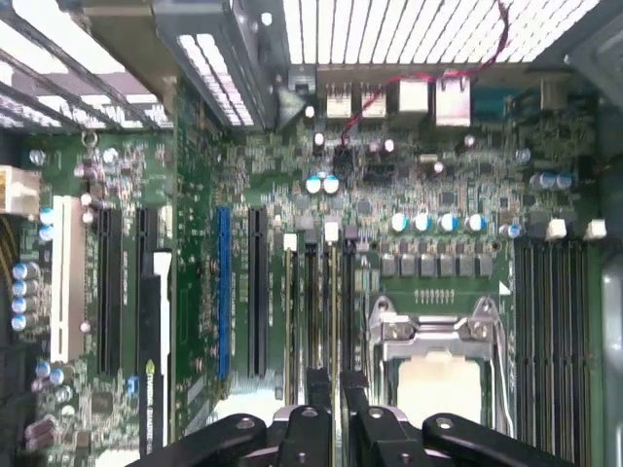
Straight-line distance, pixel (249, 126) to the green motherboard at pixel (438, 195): 10.9 centimetres.
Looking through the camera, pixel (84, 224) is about 20.9 centimetres away.
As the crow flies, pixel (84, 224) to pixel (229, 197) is 8.0 centimetres.
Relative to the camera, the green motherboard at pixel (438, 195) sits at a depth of 21.1 centimetres.
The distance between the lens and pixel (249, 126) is 20.6 centimetres.
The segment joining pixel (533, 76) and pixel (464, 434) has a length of 17.1 centimetres.
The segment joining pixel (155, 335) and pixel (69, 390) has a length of 11.2 centimetres.
